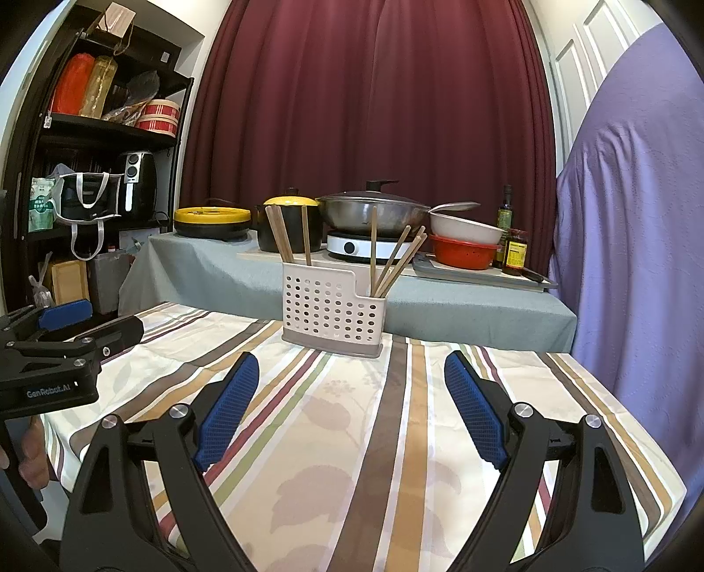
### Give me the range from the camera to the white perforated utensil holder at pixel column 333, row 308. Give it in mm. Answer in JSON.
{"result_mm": 448}

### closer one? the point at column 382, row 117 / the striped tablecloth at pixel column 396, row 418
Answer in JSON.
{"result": "striped tablecloth at pixel column 396, row 418"}

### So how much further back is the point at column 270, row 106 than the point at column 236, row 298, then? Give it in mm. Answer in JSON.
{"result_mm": 373}

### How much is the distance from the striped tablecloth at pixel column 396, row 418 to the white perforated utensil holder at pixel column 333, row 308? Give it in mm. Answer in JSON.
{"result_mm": 212}

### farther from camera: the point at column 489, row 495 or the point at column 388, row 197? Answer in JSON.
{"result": "point at column 388, row 197"}

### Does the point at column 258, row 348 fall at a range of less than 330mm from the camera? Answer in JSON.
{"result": false}

